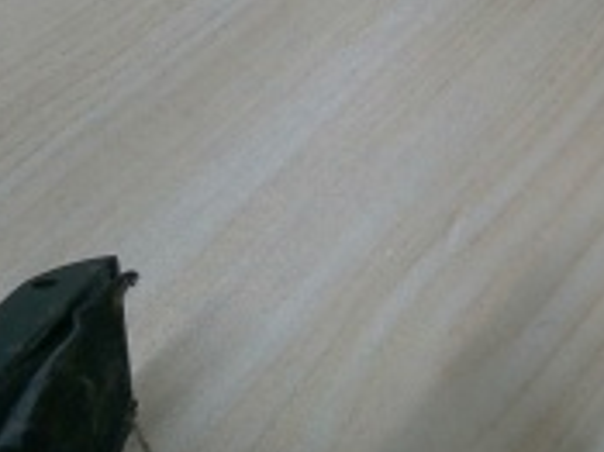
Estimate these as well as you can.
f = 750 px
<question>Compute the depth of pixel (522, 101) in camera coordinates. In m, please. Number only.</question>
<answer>0.142</answer>
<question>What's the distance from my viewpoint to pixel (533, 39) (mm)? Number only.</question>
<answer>148</answer>
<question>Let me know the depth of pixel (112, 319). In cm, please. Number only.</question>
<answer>8.7</answer>
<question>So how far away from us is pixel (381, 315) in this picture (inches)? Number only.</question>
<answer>4.8</answer>
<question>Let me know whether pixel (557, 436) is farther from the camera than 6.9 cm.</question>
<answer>Yes.</answer>
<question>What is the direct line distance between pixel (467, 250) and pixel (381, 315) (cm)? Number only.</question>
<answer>2.0</answer>
